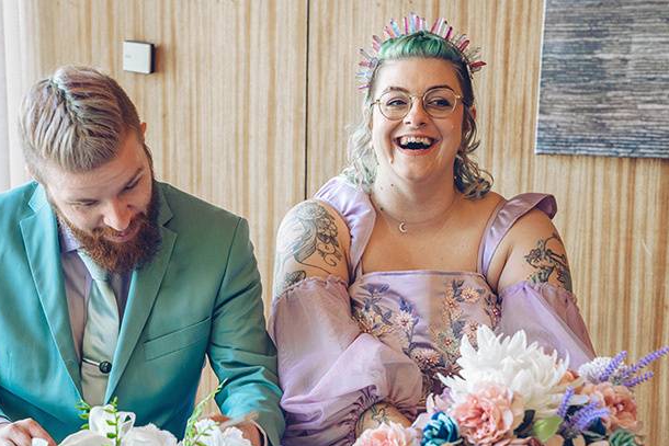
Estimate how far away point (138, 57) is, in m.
3.195
